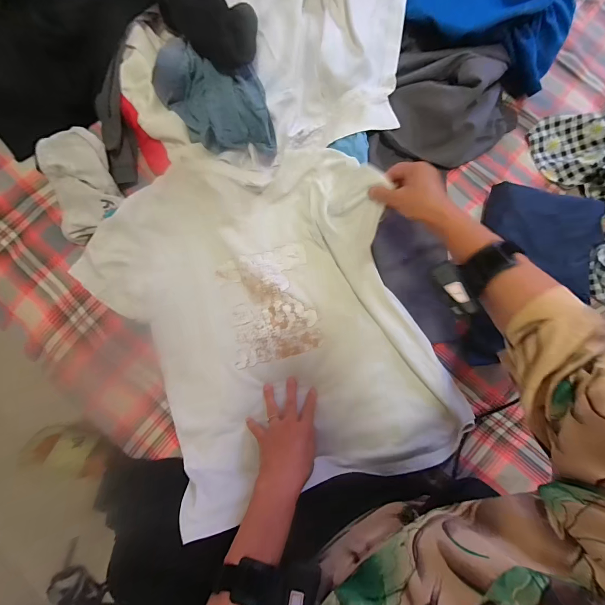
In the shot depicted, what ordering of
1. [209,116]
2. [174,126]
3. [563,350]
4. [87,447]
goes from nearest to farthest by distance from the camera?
[563,350] → [209,116] → [174,126] → [87,447]

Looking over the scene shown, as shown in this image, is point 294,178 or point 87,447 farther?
point 87,447

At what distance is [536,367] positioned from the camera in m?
0.303

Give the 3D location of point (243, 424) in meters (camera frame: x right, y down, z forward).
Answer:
(-0.096, 0.199, 0.497)

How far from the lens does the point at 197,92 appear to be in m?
0.452

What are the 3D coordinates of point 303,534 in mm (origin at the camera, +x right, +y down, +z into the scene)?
(2, 435, 572)

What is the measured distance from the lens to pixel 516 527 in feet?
0.766

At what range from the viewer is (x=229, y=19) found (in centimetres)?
42.0

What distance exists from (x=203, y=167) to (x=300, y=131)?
17.5cm

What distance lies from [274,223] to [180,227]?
0.153m

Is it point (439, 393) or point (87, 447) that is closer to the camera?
point (439, 393)

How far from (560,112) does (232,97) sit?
0.606m

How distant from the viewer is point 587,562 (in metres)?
0.184

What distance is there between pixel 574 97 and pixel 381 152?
0.408m

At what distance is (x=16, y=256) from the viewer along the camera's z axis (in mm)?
510

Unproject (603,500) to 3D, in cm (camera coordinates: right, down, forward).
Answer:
(20.1, 13.2, 20.3)

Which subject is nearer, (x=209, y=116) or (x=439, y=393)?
(x=209, y=116)

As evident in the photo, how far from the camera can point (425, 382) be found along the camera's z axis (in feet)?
1.624

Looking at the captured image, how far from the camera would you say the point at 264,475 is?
1.287 feet

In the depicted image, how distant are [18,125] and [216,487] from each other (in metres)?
0.754

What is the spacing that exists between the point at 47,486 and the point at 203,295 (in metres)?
0.962

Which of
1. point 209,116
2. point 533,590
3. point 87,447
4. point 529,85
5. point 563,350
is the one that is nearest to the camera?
point 533,590

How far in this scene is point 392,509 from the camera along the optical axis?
39.2cm
